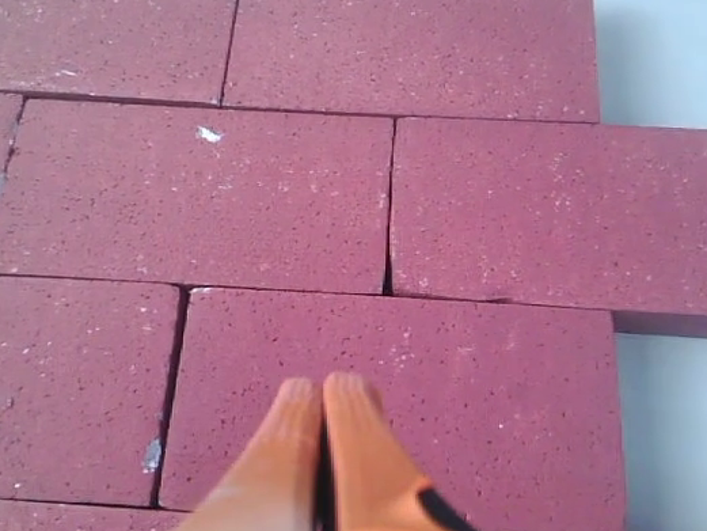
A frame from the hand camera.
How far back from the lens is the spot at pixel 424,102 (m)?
~0.426 m.
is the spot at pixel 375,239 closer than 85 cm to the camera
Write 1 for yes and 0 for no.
1
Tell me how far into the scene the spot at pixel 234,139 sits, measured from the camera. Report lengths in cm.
~41.9 cm.
